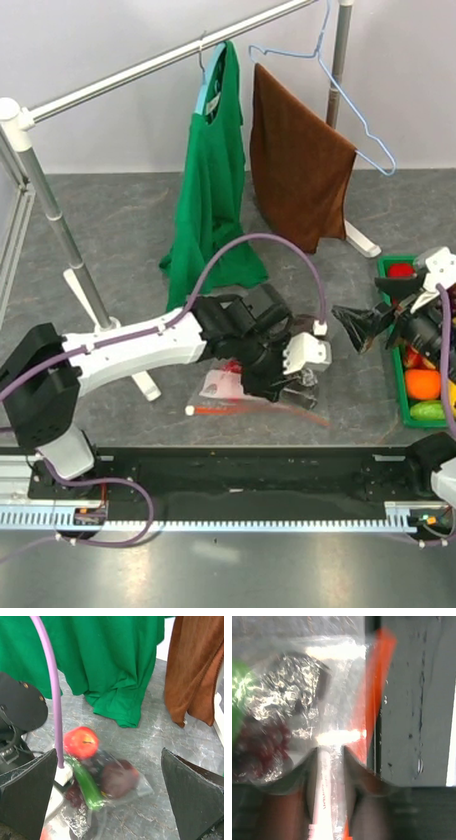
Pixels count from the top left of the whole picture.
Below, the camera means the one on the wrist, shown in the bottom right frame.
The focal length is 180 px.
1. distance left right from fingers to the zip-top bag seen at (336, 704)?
0.008 metres to the right
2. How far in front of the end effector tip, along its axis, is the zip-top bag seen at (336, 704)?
0.092 metres
